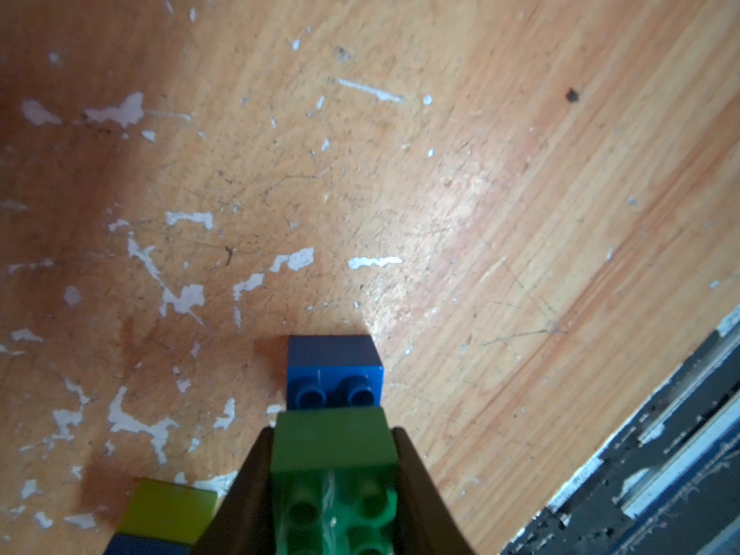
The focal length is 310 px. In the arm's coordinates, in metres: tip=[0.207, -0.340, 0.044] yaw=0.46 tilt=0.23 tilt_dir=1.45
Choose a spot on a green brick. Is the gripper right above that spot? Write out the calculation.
Green brick: at (336, 461)
Spot straight below the gripper: (333, 444)
Error right in the image ≈ -0.001 m
Error up in the image ≈ 0.011 m, after correcting for the viewing angle (in raw pixels, the point is below the landing spot)
Image right, in the arm's axes = (cos(yaw), sin(yaw)) = (cos(0.46), sin(0.46)) = (0.896, 0.444)
Image up, in the arm's axes = (-sin(yaw), cos(yaw)) = (-0.444, 0.896)
Move = error right × image right + error up × image up = -0.001 × (0.896, 0.444) + 0.011 × (-0.444, 0.896) = (-0.006, 0.009) m
Goal = tip + move = (0.207, -0.340) + (-0.006, 0.009) = (0.201, -0.331) m
Length of the move = √((-0.006)² + 0.009²) = 0.011 m
Lined up (within 0.02 m)? 0.011 < 0.02, so yes
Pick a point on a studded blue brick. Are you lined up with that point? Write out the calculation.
Studded blue brick: at (336, 368)
Spot straight below the gripper: (333, 444)
Error right in the image ≈ 0.003 m
Error up in the image ≈ 0.019 m
Image right, in the arm's axes = (cos(yaw), sin(yaw)) = (cos(0.46), sin(0.46)) = (0.896, 0.444)
Image up, in the arm's axes = (-sin(yaw), cos(yaw)) = (-0.444, 0.896)
Move = error right × image right + error up × image up = 0.003 × (0.896, 0.444) + 0.019 × (-0.444, 0.896) = (-0.006, 0.018) m
Goal = tip + move = (0.207, -0.340) + (-0.006, 0.018) = (0.201, -0.322) m
Length of the move = √((-0.006)² + 0.018²) = 0.019 m
Lined up (within 0.02 m)? 0.019 < 0.02, so yes
